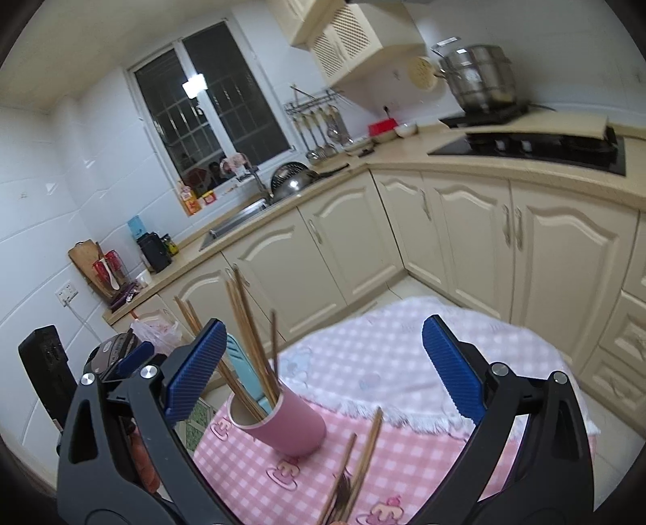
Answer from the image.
Measured from the camera, the point at [450, 368] is 80 mm away.
The camera depth at the point at [122, 263] is 1212 mm.
The range offset of the point at [444, 282] beyond the point at [416, 187] is 184 mm.
